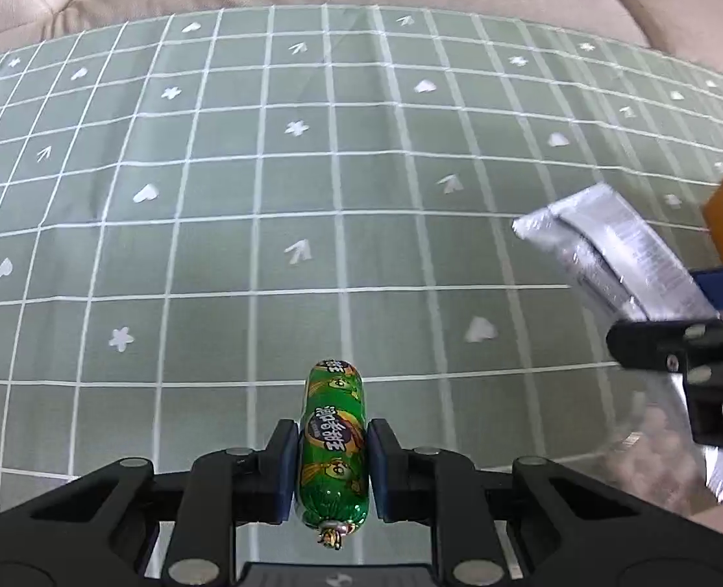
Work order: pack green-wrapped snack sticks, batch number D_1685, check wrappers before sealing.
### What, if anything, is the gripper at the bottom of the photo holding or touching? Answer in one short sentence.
It has a green-wrapped, sausage-shaped item between its fingers.

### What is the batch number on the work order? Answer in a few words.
Batch number D_1685

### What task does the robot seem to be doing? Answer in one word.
Grasping

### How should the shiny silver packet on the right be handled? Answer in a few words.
Gently, without tearing or crushing it.

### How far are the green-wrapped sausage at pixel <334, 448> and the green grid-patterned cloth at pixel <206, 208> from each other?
roughly 189 millimetres

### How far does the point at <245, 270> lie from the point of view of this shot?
Looks like 257 millimetres.

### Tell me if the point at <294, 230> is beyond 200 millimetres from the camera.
Yes

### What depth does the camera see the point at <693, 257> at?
Roughly 293 millimetres.

